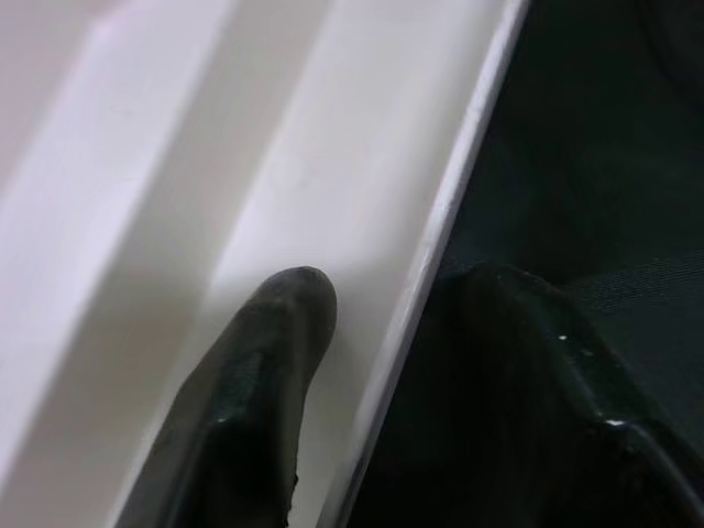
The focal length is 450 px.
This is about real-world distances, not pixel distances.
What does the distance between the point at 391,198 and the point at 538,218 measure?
0.040 meters

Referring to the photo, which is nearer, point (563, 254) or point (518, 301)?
point (518, 301)

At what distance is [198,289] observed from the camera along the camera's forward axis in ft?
0.421

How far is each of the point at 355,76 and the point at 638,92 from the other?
0.264 ft

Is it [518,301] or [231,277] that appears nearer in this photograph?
[518,301]

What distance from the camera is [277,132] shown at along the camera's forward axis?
141mm

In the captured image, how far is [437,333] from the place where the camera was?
9.7 cm

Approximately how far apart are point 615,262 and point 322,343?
0.215 feet

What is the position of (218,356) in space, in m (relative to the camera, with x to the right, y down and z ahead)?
(-0.020, 0.013, 0.063)

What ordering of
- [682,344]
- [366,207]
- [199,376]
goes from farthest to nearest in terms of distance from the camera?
[366,207] > [682,344] > [199,376]

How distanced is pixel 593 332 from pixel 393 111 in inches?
3.81

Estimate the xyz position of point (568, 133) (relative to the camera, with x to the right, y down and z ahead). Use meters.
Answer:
(0.050, -0.031, 0.106)

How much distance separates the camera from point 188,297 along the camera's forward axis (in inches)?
4.99

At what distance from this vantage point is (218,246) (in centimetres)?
13.3

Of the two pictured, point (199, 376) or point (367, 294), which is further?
point (367, 294)

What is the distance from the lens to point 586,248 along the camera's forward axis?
9.9 cm

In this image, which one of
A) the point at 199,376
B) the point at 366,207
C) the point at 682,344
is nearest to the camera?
the point at 199,376

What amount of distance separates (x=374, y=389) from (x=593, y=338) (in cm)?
4.1

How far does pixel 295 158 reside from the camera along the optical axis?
139mm

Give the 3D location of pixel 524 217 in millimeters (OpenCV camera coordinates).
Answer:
(39, -10, 104)

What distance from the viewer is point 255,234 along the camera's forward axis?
0.442 feet

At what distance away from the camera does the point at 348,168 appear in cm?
13.6

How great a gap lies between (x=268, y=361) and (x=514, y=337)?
1.51 inches
